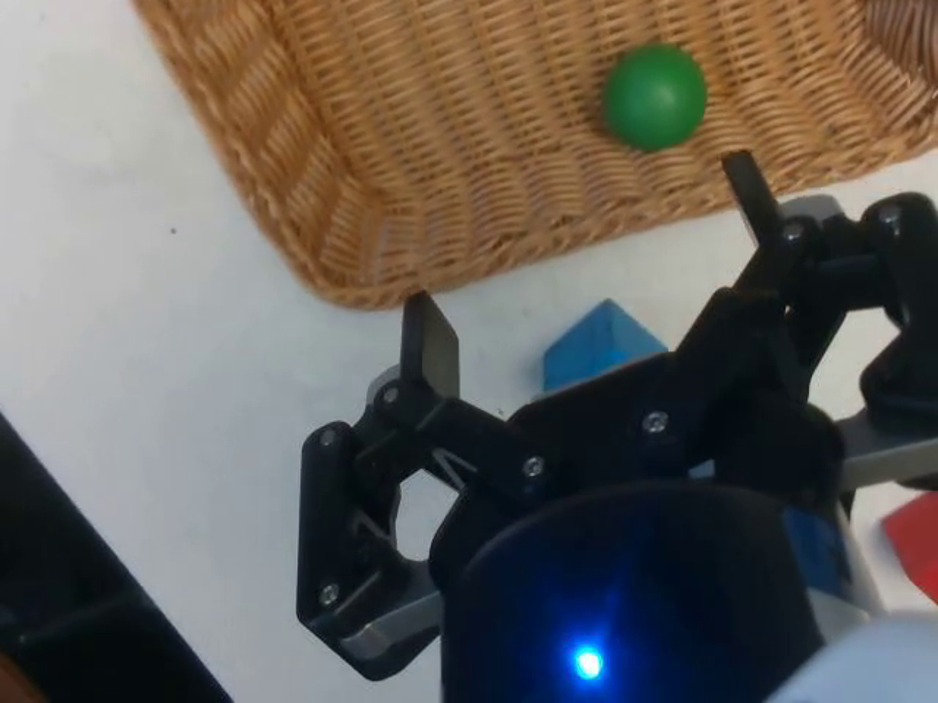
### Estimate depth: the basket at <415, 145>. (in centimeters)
About 41.7 centimeters

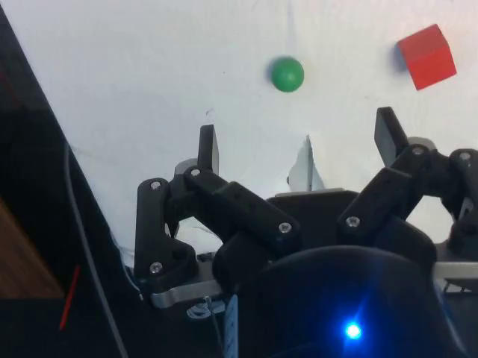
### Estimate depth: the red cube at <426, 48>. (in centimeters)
About 53.6 centimeters

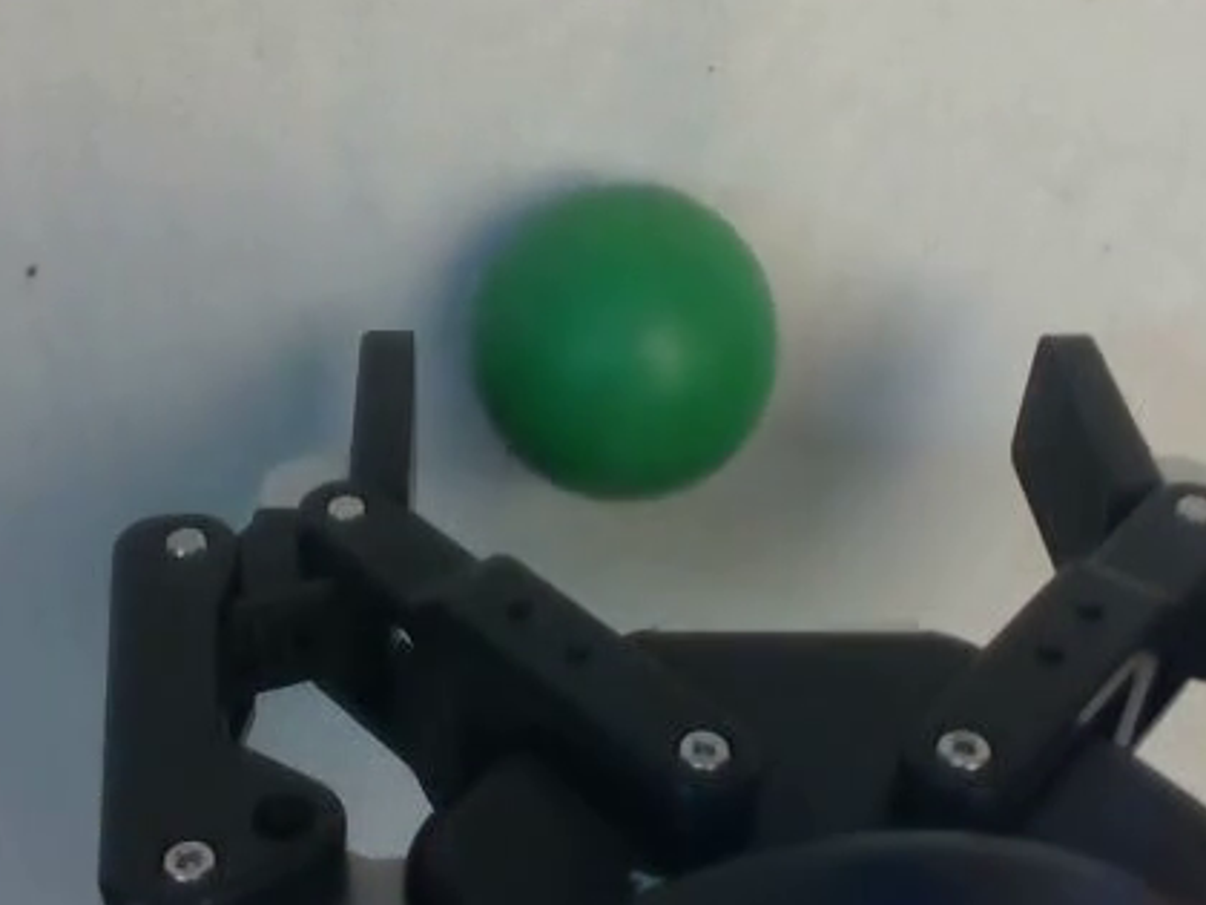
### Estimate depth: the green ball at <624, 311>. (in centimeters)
About 22.7 centimeters

